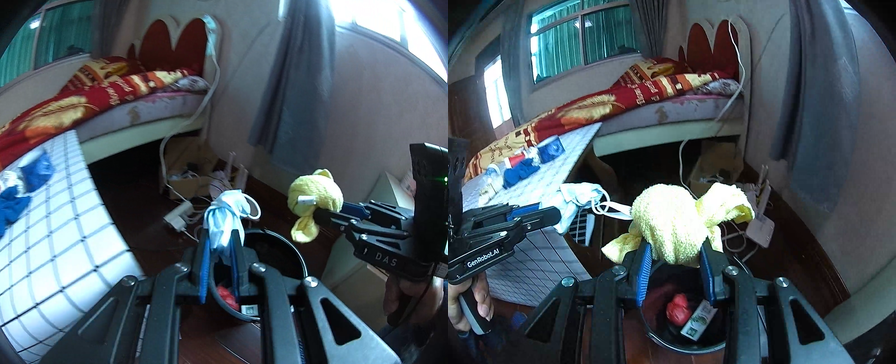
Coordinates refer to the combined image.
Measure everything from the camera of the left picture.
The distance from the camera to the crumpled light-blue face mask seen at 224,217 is 12.5 centimetres.
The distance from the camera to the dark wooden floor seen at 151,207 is 76.9 centimetres.
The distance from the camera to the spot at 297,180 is 16.8 centimetres.
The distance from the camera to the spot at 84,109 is 40.6 centimetres.
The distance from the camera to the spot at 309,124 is 46.2 centimetres.
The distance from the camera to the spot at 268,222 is 78.0 centimetres.
